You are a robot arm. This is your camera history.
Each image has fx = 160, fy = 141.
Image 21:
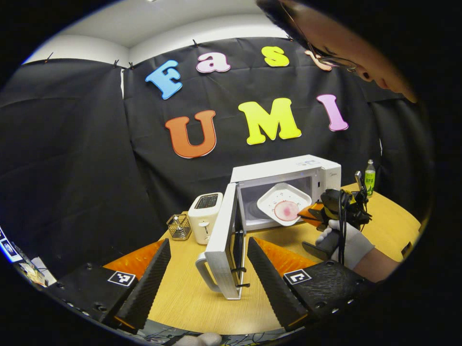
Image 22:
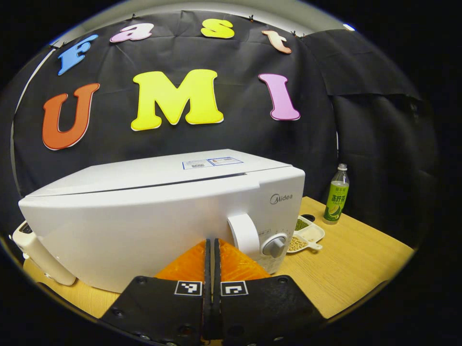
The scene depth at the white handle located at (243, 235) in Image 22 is twelve centimetres.
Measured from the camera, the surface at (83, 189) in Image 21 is forty-nine centimetres away.
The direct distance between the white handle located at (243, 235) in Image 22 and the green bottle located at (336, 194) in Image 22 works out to thirty-six centimetres.
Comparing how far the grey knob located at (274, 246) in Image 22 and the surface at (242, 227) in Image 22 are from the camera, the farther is the grey knob located at (274, 246) in Image 22.
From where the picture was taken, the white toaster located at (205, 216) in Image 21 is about forty-six centimetres away.
